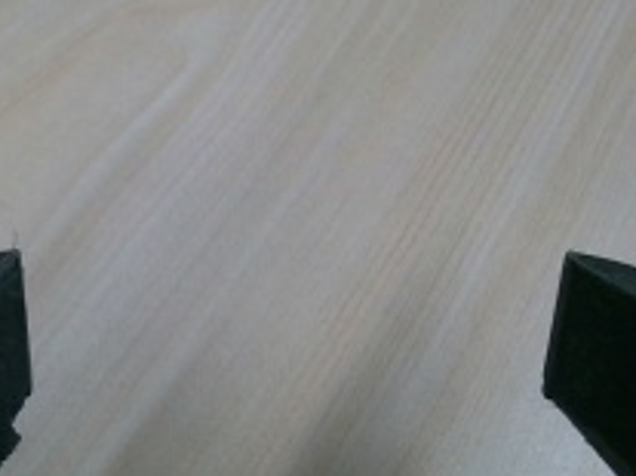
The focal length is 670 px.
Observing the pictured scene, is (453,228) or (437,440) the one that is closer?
(437,440)

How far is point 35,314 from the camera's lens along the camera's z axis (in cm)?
13.6

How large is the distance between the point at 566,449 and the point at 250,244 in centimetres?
7.8

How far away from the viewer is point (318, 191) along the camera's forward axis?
16.1 cm

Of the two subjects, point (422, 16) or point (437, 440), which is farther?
point (422, 16)

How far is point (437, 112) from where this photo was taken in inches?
7.02

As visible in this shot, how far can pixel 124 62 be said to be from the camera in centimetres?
17.3

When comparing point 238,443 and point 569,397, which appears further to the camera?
point 238,443

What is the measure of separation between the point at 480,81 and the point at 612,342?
0.112 metres

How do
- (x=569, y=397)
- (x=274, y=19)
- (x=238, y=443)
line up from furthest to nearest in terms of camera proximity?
(x=274, y=19), (x=238, y=443), (x=569, y=397)

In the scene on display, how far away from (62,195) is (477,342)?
0.099 metres

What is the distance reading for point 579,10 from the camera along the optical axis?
204 millimetres

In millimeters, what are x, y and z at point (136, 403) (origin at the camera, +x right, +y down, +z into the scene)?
(-37, 34, 131)

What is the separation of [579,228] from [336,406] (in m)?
0.074

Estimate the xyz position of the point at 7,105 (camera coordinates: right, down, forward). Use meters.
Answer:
(-0.079, -0.034, 0.162)

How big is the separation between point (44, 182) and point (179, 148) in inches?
1.32

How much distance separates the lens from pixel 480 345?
14.8 centimetres

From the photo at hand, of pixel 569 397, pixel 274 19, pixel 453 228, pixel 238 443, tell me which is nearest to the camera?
pixel 569 397

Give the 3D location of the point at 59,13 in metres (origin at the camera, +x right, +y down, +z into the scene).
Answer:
(-0.072, -0.063, 0.179)

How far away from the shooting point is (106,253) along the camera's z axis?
0.146 m

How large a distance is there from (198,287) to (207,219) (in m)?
0.017

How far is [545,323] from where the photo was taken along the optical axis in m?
0.153

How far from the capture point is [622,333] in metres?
0.087
